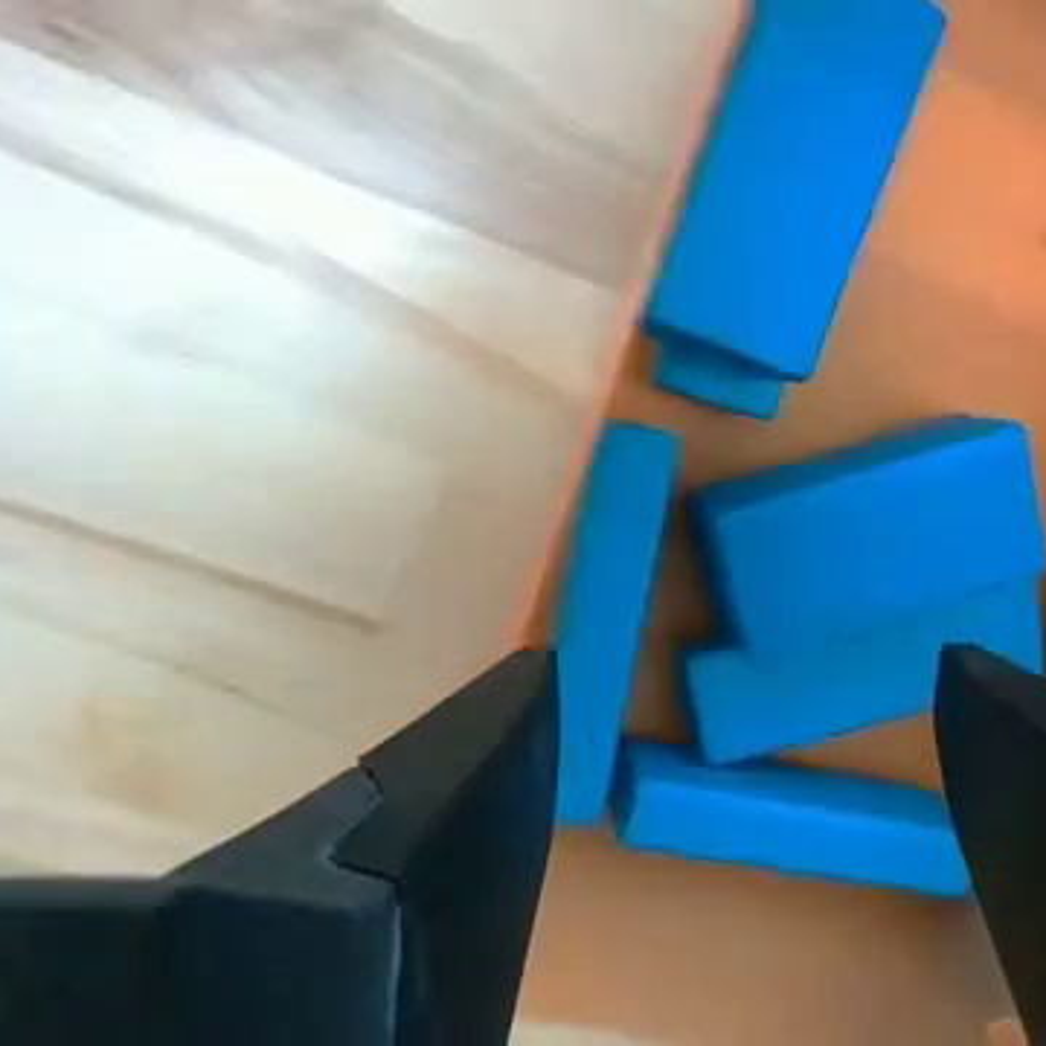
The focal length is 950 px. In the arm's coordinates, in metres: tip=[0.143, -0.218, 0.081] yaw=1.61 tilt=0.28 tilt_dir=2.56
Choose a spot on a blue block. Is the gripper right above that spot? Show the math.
Blue block: at (803, 823)
Spot straight below the gripper: (651, 587)
Gap right in the picture ≈ 0.031 m
Gap up in the picture ≈ -0.049 m
Picture right, in the arm's axes = (cos(yaw), sin(yaw)) = (cos(1.61), sin(1.61)) = (-0.039, 0.999)
Picture up, in the arm's axes = (-sin(yaw), cos(yaw)) = (-0.999, -0.039)
Move = gap right × picture right + gap up × picture up = 0.031 × (-0.039, 0.999) + (-0.049) × (-0.999, -0.039) = (0.048, 0.033) m
Goal = tip + move = (0.143, -0.218) + (0.048, 0.033) = (0.191, -0.185) m
Distance to move = √(0.048² + 0.033²) = 0.058 m
Lined up (within 0.02 m)? 0.058 ≥ 0.02, so no
